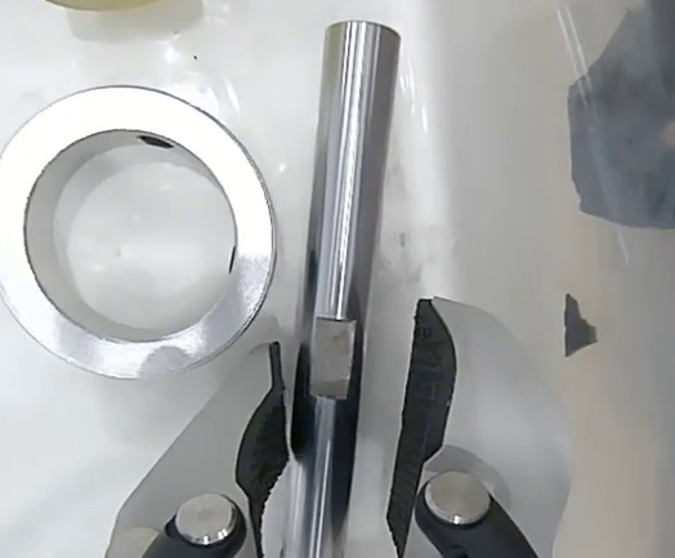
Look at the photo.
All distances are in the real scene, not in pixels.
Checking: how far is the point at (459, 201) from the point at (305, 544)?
That's roughly 7.2 cm.

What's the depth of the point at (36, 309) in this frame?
10.7 cm or so.

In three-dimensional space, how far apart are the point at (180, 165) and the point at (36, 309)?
Just about 3.5 cm.

